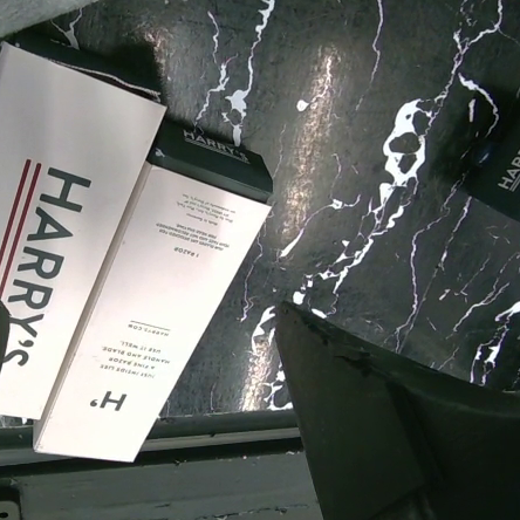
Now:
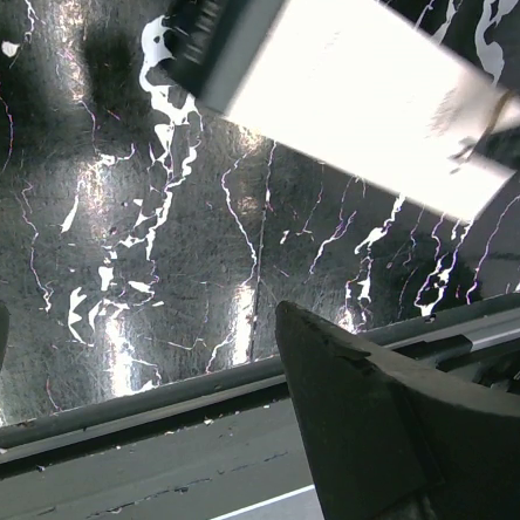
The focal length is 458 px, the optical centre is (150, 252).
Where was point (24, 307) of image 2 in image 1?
[225, 314]
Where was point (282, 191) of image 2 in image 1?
[456, 255]
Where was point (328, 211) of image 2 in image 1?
[486, 279]
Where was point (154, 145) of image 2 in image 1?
[374, 199]
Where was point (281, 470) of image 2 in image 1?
hidden
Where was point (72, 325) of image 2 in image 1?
[254, 337]
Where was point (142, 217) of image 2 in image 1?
[343, 256]
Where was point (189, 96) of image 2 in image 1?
[414, 164]
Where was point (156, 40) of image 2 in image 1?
[407, 117]
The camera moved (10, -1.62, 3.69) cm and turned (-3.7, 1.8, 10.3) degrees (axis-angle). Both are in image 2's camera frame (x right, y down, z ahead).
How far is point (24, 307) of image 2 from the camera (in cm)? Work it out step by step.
In image 1: (225, 314)
Lens distortion: small
With the camera's turn undone = (225, 314) rotated by (3.7, -1.8, -10.3) degrees = (217, 271)
Disparity in x = 217 − 24 = 193 px
Pixels from centre = 217 − 150 = 67 px
Depth = (focal length × move right − pixels from centre × move ahead) ÷ disparity = (458 × 10 − 67 × 3.69) ÷ 193 = (4580 − 247.23) ÷ 193 = 4332.77 ÷ 193 = 22.4 cm
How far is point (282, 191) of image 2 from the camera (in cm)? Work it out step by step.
In image 1: (456, 255)
Lens distortion: small
With the camera's turn undone = (456, 255) rotated by (3.7, -1.8, -10.3) degrees = (430, 173)
Disparity in x = 430 − 282 = 148 px
Pixels from centre = 430 − 150 = 280 px
Depth = (focal length × move right − pixels from centre × move ahead) ÷ disparity = (458 × 10 − 280 × 3.69) ÷ 148 = (4580 − 1033.2) ÷ 148 = 3546.8 ÷ 148 = 24.0 cm
